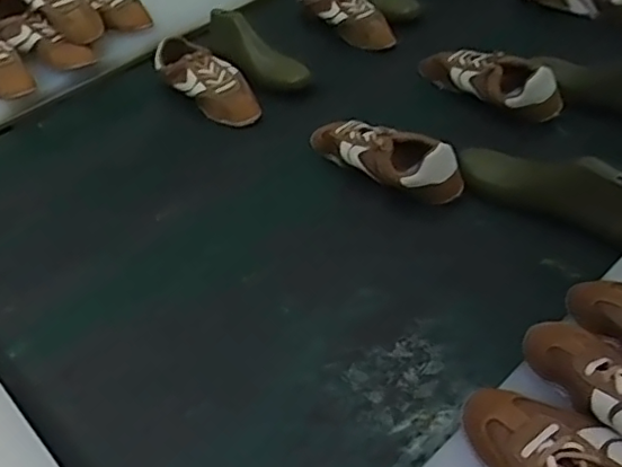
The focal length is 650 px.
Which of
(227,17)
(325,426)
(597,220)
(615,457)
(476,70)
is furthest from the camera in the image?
(227,17)

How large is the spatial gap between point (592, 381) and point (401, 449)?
0.190 meters

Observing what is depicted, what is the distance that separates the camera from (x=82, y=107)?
1102 millimetres

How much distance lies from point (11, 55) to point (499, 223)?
0.790 meters

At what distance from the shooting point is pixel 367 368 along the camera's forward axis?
0.690 meters

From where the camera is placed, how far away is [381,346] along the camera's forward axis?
703 mm

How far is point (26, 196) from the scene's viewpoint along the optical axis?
109.7cm

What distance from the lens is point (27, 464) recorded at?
23.42 inches

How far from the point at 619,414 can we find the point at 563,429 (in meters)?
0.044

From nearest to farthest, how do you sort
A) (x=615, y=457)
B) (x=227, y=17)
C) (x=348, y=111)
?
(x=615, y=457), (x=227, y=17), (x=348, y=111)

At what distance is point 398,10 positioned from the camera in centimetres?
128.2

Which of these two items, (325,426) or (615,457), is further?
(325,426)

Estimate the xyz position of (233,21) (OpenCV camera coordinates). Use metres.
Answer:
(-0.129, -0.353, 1.093)

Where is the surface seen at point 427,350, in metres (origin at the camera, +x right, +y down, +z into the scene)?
(0.126, 0.126, 0.704)

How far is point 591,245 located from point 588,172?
0.283 feet

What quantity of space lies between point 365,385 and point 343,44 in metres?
0.735

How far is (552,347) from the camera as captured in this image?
1.903 ft

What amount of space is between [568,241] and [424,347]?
0.226 metres

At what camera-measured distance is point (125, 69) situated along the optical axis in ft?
3.675

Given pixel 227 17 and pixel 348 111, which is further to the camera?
pixel 348 111

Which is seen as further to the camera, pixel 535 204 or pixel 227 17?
pixel 227 17

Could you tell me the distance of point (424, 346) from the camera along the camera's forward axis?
2.324 ft

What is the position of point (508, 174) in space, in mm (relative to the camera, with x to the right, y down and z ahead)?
(254, -76, 841)
